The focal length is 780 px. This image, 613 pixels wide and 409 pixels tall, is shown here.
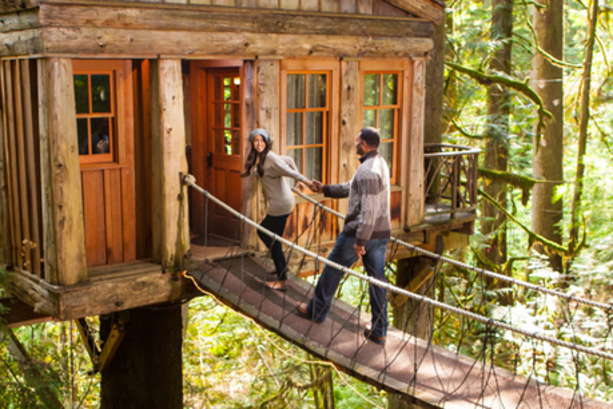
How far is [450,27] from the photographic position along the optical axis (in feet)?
42.2

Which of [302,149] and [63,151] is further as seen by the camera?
[302,149]

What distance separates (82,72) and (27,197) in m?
1.23

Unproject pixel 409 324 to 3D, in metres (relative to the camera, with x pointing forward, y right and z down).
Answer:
(10.10, 1.31, 1.54)

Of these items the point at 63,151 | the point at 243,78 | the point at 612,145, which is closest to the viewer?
the point at 63,151

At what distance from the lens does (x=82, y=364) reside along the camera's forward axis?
13906 millimetres

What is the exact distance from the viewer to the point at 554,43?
16.1m

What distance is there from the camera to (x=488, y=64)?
14.4 m

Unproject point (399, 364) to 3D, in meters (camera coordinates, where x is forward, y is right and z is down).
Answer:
(6.54, 0.77, 1.33)

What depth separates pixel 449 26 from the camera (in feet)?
42.0

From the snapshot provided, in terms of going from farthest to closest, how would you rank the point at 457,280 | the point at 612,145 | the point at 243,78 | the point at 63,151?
1. the point at 612,145
2. the point at 457,280
3. the point at 243,78
4. the point at 63,151

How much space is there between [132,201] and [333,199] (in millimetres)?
2413

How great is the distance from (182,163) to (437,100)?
3.78 m

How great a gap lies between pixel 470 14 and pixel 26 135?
41.3 feet

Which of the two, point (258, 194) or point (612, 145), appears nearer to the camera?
point (258, 194)

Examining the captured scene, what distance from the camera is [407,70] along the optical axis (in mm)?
8888

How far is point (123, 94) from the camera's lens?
713 centimetres

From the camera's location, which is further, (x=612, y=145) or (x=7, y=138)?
(x=612, y=145)

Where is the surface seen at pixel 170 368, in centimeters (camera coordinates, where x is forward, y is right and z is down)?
(871, -155, 186)

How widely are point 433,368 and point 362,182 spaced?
1.67 metres

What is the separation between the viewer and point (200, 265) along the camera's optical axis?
7226 millimetres

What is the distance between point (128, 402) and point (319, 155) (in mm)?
3520

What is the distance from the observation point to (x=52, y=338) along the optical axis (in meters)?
13.4
